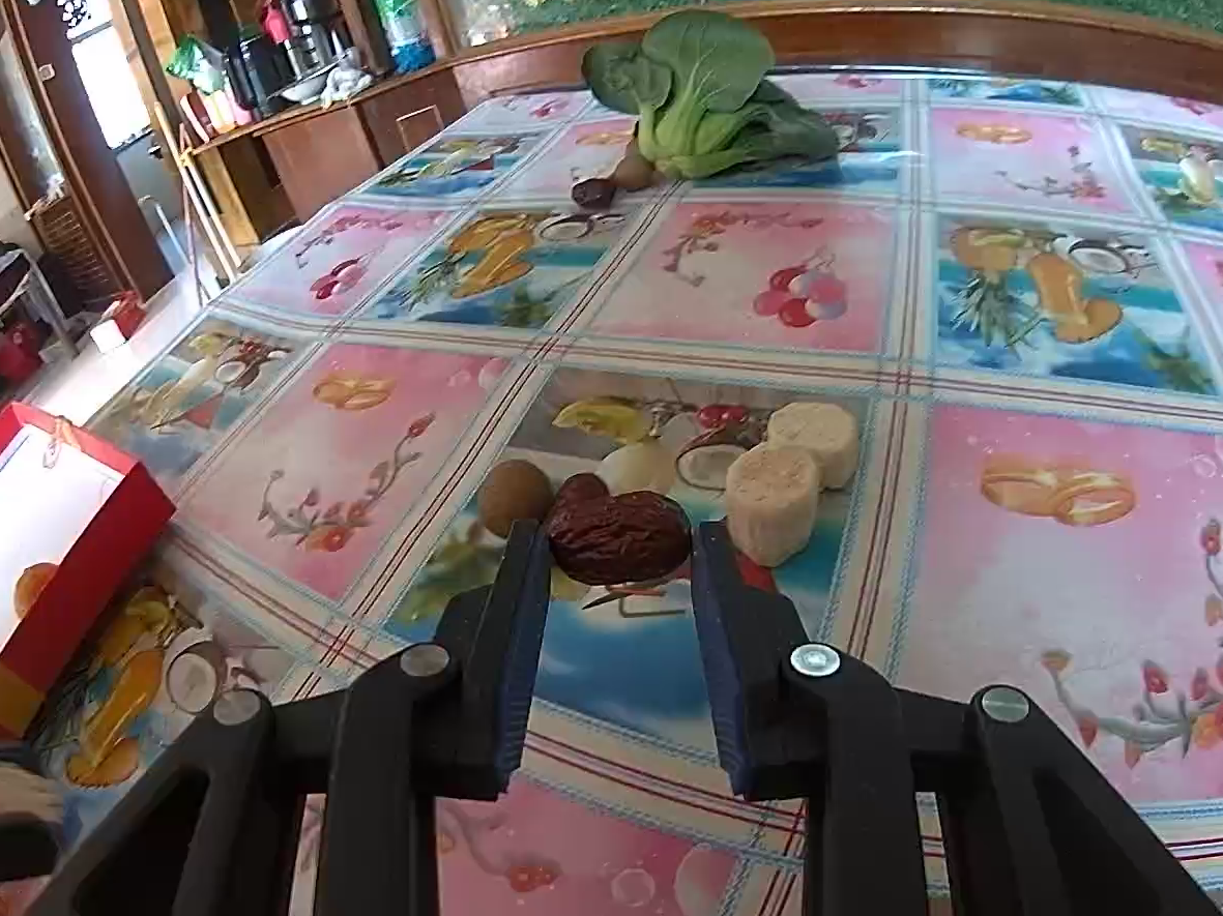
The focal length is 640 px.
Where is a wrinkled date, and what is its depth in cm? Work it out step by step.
Pixel: (606, 540)
Edges: (619, 496), (619, 584)
Size in the image = 584 - 496 = 88 px
Physical size ≈ 1.7 cm
Distance = focal length × physical size / size in the image = 640 × 1.7 / 88 = 12.4 cm
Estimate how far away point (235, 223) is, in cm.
179.0
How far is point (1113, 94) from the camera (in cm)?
33.3
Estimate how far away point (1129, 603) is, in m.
0.119
